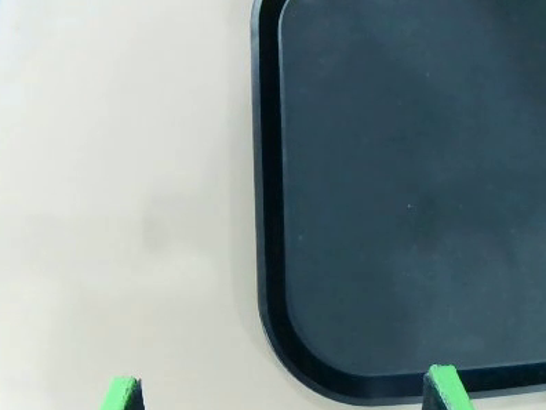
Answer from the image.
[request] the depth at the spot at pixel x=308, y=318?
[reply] 26.2 centimetres
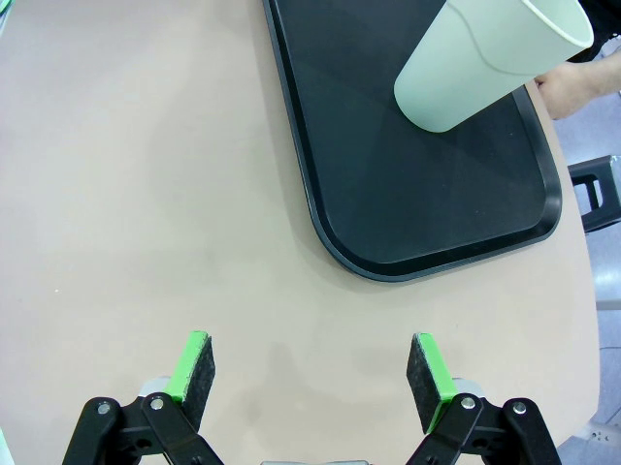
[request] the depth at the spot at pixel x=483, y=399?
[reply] 8.7 centimetres
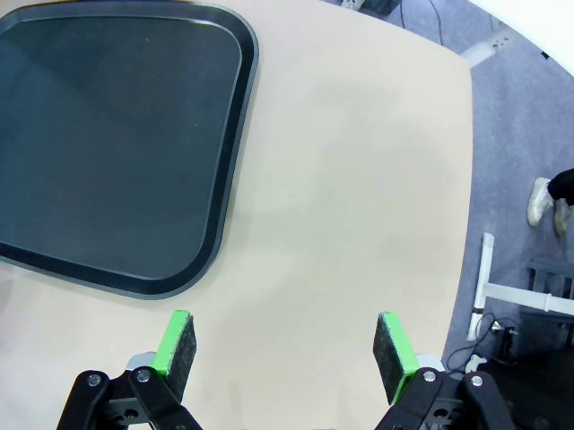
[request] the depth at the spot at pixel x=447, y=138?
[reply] 30.1 centimetres
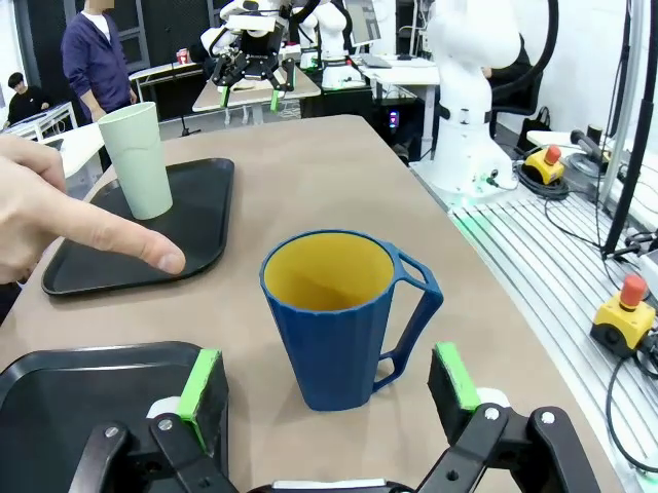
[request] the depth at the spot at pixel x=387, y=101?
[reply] 251.8 centimetres
